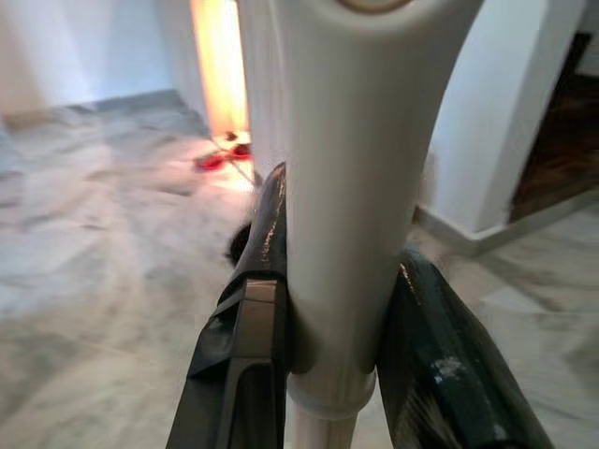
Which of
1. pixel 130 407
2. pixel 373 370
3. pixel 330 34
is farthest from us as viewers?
pixel 130 407

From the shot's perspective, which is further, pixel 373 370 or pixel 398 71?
pixel 373 370

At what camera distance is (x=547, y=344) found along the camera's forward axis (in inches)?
37.85

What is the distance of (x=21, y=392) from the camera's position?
90.7 centimetres

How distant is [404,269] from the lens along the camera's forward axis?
2.98 inches

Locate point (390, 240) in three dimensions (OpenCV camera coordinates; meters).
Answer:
(0.015, 0.003, 0.062)

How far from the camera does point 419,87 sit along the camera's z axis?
2.41 inches

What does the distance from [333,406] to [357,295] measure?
40mm

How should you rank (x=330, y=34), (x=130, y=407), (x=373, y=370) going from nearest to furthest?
(x=330, y=34) < (x=373, y=370) < (x=130, y=407)

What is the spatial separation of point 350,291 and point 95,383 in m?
1.059

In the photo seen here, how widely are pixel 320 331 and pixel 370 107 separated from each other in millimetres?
42

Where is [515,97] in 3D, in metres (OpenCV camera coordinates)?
(0.545, -0.315, 0.966)

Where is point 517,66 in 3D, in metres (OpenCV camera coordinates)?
(0.537, -0.385, 0.945)

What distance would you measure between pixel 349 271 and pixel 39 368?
116.9cm

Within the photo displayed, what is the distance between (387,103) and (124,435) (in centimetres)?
99.4

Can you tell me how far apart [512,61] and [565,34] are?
0.123 m

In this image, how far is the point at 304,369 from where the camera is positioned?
81mm

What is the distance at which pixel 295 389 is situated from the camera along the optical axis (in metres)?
0.087

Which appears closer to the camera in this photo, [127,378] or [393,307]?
[393,307]

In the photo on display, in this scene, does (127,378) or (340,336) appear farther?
(127,378)

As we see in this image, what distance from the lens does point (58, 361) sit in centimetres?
96.6

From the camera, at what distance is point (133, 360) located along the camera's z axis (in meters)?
0.958
